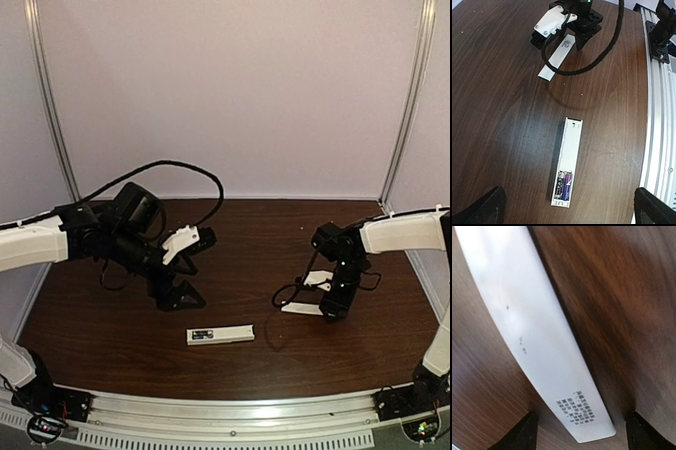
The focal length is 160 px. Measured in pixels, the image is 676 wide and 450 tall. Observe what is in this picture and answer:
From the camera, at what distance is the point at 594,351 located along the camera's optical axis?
6.9 centimetres

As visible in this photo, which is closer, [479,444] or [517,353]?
[517,353]

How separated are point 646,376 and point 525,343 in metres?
0.062

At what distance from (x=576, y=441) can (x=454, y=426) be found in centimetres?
12.8

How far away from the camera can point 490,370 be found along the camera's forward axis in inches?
3.13

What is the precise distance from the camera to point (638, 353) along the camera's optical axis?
68mm

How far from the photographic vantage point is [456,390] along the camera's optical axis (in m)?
0.092

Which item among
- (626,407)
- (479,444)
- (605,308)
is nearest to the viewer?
(605,308)

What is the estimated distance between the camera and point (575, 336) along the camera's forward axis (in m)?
0.067

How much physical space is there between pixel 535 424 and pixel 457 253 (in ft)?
0.343

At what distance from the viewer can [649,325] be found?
0.061 m

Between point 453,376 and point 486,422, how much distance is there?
1.83 inches

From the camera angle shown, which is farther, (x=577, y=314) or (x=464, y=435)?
(x=464, y=435)

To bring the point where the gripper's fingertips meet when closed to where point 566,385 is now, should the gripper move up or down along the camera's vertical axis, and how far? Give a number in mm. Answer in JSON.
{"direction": "up", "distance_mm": 31}

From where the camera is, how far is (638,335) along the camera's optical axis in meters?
0.064

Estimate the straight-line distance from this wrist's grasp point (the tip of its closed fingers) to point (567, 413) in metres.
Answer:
0.016

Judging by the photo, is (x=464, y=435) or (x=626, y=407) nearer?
(x=626, y=407)

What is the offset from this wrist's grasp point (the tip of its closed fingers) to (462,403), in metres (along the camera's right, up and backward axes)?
(-0.089, 0.004, -0.006)

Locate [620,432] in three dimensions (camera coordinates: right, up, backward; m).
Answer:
(0.041, -0.071, -0.098)

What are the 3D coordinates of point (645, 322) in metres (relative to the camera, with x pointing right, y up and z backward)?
(0.034, 0.006, -0.061)

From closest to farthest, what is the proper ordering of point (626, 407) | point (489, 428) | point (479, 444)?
point (626, 407)
point (489, 428)
point (479, 444)

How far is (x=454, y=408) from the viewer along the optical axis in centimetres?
10.4

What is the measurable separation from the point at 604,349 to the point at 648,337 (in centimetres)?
2.1

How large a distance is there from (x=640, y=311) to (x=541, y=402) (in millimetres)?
72

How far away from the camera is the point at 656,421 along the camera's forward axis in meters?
0.091

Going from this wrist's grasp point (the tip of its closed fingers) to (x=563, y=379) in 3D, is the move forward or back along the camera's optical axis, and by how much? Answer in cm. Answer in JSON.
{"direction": "back", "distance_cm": 1.8}

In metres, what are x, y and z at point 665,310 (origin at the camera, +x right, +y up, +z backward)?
(0.043, 0.012, -0.058)
